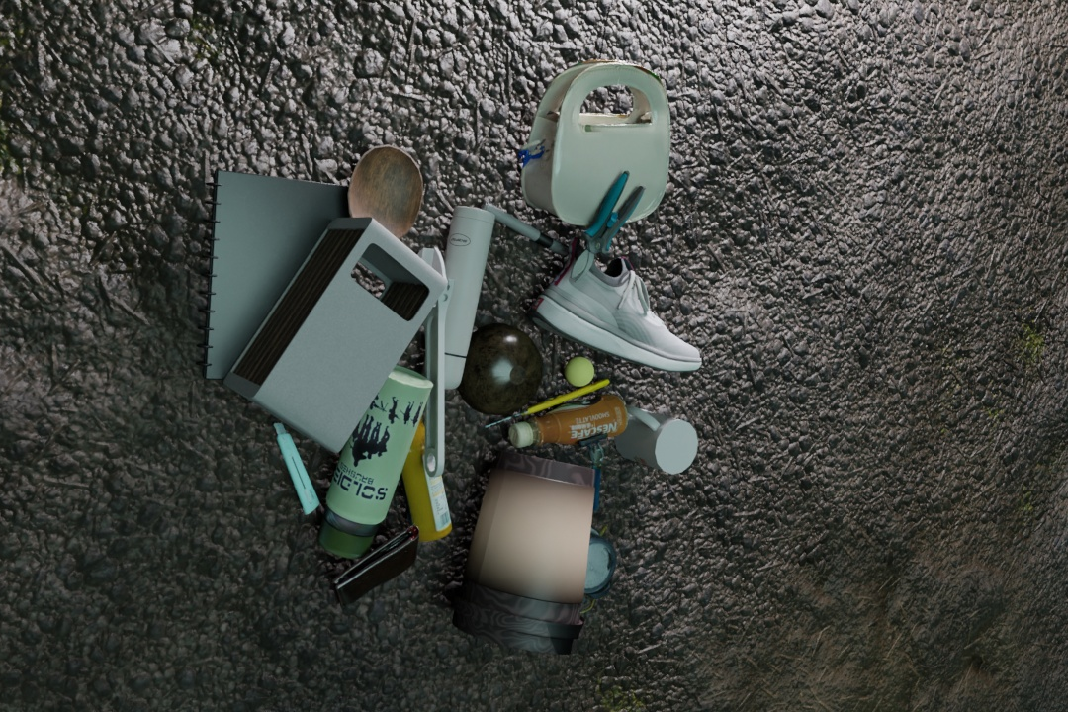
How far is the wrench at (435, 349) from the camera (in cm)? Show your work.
Opposite edges: (433, 248), (438, 476)
Physical size across the line of sight ≈ 27.3 cm
Apparent size = √((438 − 433)² + (476 − 248)²) = 228 px
Focal length ≈ 910 px
Depth = focal length × physical size ÷ apparent size = 910 × 27.3 ÷ 228 = 109.0 cm
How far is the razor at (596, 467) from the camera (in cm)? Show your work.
Opposite edges: (602, 434), (593, 511)
Physical size across the line of sight ≈ 10.7 cm
Apparent size = √((602 − 593)² + (511 − 434)²) = 78 px
Depth = focal length × physical size ÷ apparent size = 910 × 10.7 ÷ 78 = 124.8 cm
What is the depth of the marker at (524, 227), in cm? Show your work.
Opposite edges: (482, 205), (568, 254)
Physical size across the line of sight ≈ 12.8 cm
Apparent size = √((568 − 482)² + (254 − 205)²) = 99 px
Depth = focal length × physical size ÷ apparent size = 910 × 12.8 ÷ 99 = 117.7 cm
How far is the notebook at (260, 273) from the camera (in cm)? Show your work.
Opposite edges: (232, 172), (222, 379)
Physical size across the line of sight ≈ 23.8 cm
Apparent size = √((232 − 222)² + (379 − 172)²) = 207 px
Depth = focal length × physical size ÷ apparent size = 910 × 23.8 ÷ 207 = 104.6 cm
